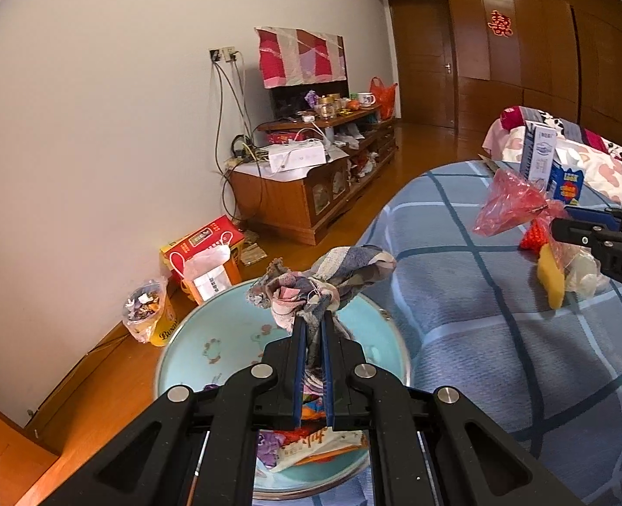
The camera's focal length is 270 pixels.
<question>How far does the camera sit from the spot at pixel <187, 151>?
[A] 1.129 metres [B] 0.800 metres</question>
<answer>[A] 1.129 metres</answer>
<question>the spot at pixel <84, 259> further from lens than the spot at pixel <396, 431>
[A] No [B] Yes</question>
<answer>[B] Yes</answer>
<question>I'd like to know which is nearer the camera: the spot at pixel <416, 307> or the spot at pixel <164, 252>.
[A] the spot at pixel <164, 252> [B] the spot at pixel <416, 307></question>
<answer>[B] the spot at pixel <416, 307></answer>
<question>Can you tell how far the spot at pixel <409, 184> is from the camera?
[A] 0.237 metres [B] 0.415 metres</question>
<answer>[B] 0.415 metres</answer>
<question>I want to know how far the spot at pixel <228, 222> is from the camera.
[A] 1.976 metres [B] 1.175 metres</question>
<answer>[B] 1.175 metres</answer>
